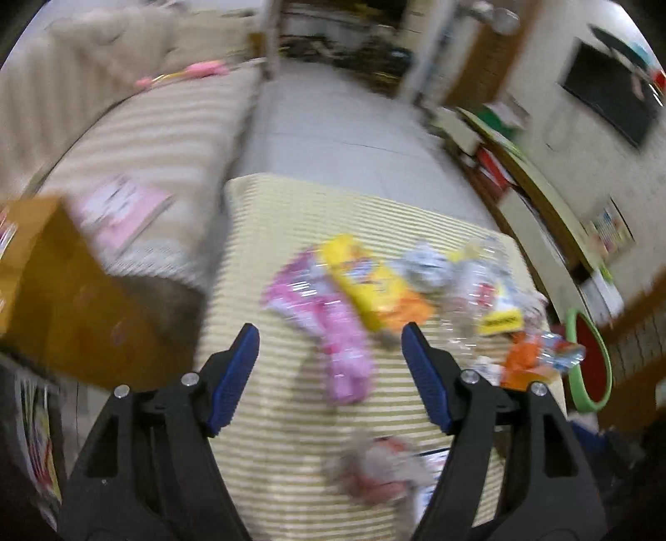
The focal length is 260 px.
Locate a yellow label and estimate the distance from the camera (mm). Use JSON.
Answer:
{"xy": [499, 322], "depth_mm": 250}

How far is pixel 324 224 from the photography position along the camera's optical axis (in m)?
0.33

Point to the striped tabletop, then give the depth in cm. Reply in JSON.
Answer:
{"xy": [271, 258], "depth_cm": 28.0}

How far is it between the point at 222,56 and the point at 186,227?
1.15 metres

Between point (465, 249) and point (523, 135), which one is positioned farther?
point (523, 135)

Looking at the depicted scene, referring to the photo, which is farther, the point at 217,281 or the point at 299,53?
the point at 299,53

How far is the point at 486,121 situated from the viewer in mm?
1515

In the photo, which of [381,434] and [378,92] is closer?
[381,434]

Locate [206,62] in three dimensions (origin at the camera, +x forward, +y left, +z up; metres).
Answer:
(0.818, 0.586, 0.935)

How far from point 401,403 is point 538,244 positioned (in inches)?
53.04

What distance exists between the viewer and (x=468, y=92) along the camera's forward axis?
1780 millimetres

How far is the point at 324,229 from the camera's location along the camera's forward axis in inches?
12.82

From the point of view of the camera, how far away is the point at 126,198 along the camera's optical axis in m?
0.33

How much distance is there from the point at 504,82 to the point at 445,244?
2200 mm

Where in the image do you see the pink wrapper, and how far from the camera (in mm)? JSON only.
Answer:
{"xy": [333, 333], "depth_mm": 209}

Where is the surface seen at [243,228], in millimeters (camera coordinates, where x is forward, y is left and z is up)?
(295, 106, 40)

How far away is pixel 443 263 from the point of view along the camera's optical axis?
0.906 feet

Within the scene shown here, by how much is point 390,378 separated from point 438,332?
3.38 inches

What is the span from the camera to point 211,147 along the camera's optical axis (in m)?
0.50

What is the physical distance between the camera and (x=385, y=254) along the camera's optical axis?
0.33 metres
